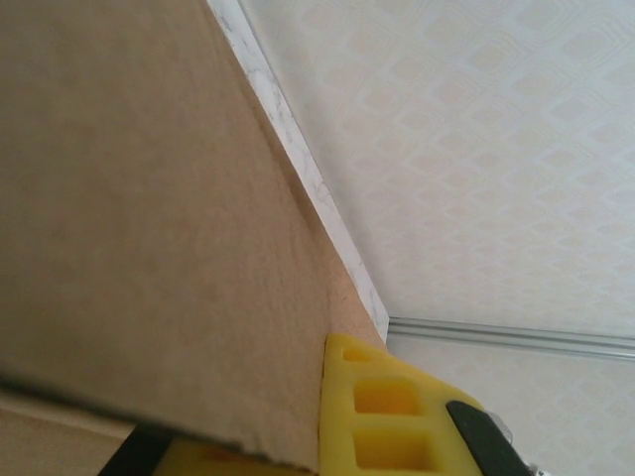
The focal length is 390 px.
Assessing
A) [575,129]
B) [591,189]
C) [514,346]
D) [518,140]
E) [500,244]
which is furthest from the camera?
[514,346]

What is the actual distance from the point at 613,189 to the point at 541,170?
8.2cm

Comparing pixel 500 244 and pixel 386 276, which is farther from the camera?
pixel 386 276

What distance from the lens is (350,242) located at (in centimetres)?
59.4

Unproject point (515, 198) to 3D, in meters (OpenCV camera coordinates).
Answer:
(0.245, -0.046, 0.474)

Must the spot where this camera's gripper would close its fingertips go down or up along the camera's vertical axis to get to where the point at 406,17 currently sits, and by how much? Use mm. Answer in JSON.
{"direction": "up", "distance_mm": 216}

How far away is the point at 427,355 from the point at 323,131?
1.936 ft

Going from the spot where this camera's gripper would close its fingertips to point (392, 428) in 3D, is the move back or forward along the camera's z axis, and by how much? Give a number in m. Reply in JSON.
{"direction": "back", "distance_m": 0.038}

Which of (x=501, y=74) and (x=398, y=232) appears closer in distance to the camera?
(x=501, y=74)

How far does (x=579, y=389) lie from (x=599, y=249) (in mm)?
351

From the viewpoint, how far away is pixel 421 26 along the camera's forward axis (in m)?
0.331

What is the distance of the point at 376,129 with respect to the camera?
0.441 m

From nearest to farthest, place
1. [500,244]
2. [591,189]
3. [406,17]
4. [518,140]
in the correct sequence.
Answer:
[406,17] → [518,140] → [591,189] → [500,244]

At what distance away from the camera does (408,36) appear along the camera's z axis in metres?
0.341

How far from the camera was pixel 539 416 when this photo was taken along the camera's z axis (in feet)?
2.329

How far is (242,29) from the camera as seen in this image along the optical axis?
0.328 m

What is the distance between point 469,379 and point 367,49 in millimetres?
685

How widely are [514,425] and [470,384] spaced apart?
0.102 metres

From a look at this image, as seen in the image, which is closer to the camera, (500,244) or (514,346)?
(500,244)

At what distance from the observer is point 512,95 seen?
36.1 centimetres

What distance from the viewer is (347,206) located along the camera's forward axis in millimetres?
572

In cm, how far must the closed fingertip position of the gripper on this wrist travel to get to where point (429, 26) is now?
32.8

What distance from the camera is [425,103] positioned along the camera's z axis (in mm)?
395

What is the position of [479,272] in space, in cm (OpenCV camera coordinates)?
(27.1, 5.9, 64.1)

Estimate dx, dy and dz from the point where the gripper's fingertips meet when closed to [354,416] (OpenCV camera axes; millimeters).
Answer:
(5, -2, -35)

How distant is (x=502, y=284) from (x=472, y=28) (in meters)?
0.457

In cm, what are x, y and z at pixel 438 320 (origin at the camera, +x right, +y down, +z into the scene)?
(26.8, 18.6, 85.4)
